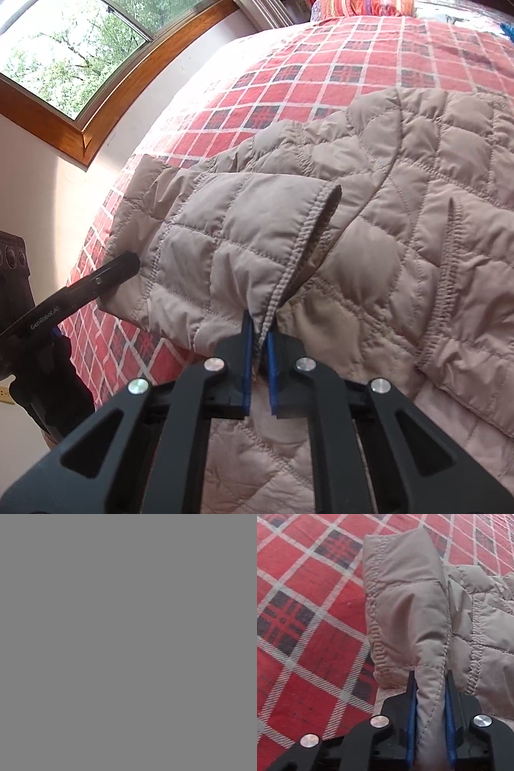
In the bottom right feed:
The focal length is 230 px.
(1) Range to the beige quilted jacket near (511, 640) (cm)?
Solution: 15.1 cm.
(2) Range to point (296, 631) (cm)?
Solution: 17.6 cm.
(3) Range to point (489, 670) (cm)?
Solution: 13.9 cm.
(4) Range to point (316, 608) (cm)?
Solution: 19.0 cm.
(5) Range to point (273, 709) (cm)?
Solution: 14.7 cm.
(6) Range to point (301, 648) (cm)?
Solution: 17.3 cm.
